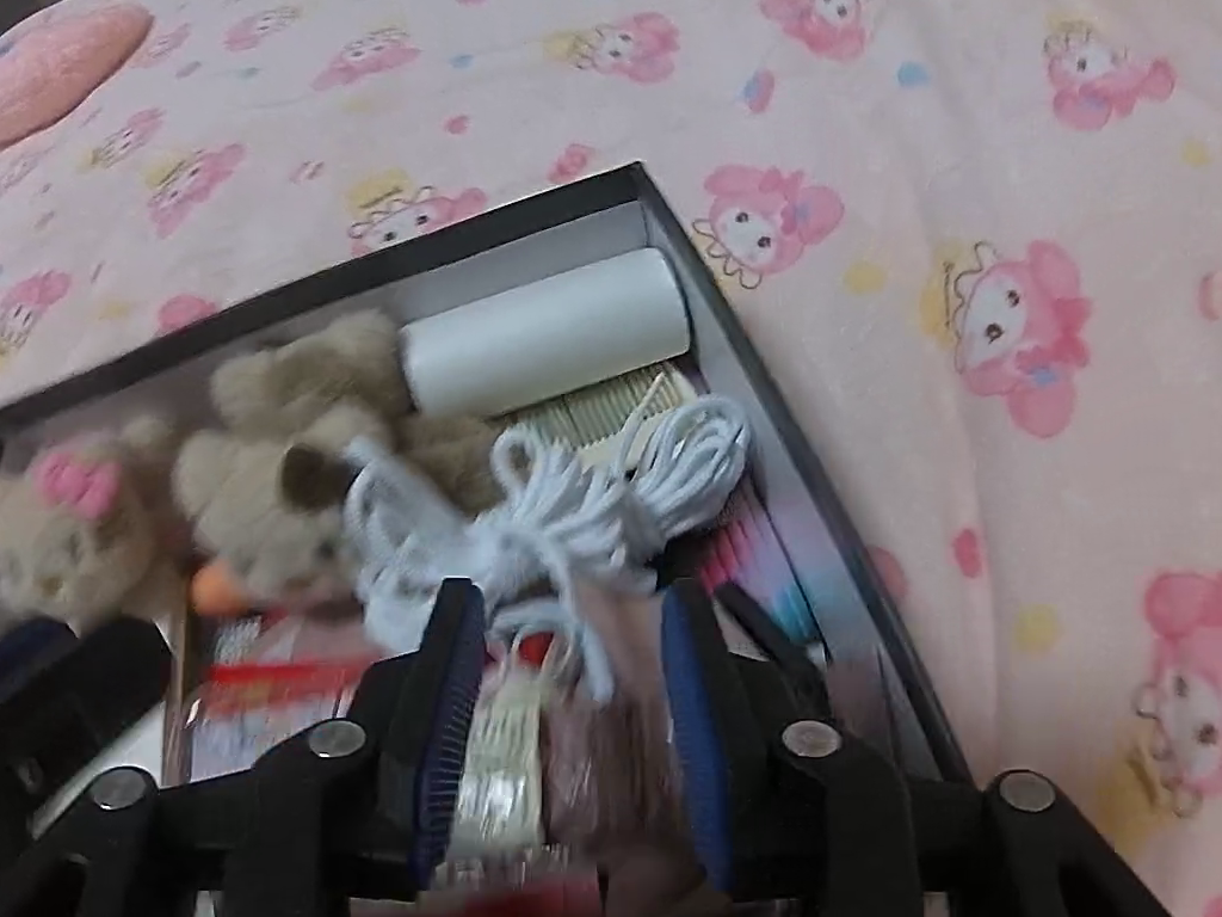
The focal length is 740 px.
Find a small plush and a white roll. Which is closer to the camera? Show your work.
Small plush: at (73, 537), depth ≈ 20.2 cm
White roll: at (596, 321), depth ≈ 25.4 cm
Depths: 20.2 < 25.4
Answer: small plush
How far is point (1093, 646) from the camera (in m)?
0.185
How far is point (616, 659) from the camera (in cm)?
18.0
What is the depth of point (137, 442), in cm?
25.0
